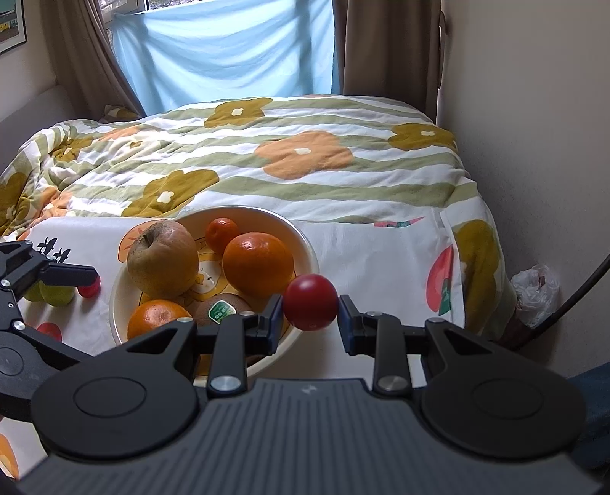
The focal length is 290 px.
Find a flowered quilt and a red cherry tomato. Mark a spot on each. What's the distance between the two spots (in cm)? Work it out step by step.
Flowered quilt: at (286, 160), depth ≈ 79.2 cm
Red cherry tomato: at (310, 302), depth ≈ 13.1 cm
Difference in the image plane ≈ 24.9 cm
Depth difference = 79.2 - 13.1 = 66.1 cm
Total distance = √(difference in the image plane² + depth difference²) = √(24.9² + 66.1²) = 70.6 cm
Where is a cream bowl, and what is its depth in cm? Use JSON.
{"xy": [305, 243], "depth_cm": 26.2}
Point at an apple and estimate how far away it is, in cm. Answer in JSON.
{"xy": [164, 259], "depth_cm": 21.9}
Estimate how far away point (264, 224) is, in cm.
29.7
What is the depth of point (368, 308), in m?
0.248
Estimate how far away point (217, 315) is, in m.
0.200
